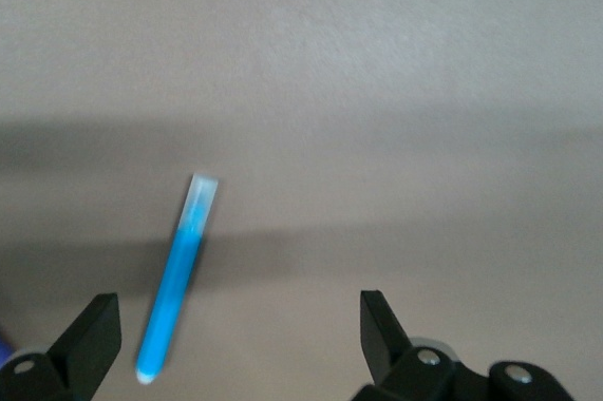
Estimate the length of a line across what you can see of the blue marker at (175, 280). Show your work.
Real size ≈ 1.7 cm
Opposite edges: (162, 276), (188, 284)
Size in the image = √((188 - 162)² + (284 - 276)²) = 27 px
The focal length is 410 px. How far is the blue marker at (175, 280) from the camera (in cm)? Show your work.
Depth = focal length × real size / size in the image = 410 × 1.7 / 27 = 25.8 cm
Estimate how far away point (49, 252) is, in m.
0.245
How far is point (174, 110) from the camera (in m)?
0.242
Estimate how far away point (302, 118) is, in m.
0.252
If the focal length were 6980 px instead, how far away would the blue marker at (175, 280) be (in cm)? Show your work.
Depth = focal length × real size / size in the image = 6980 × 1.7 / 27 = 439.5 cm
